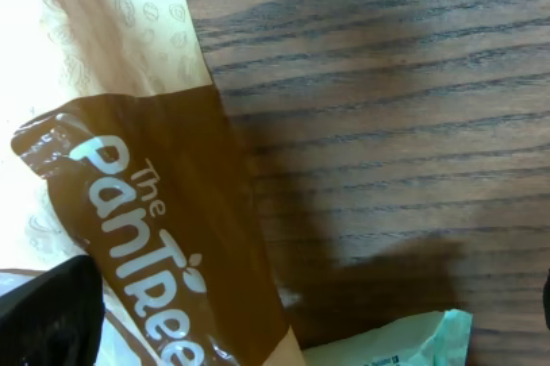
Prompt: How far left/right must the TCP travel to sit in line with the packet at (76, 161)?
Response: 5.2 centimetres left to line up with the packet at (76, 161).

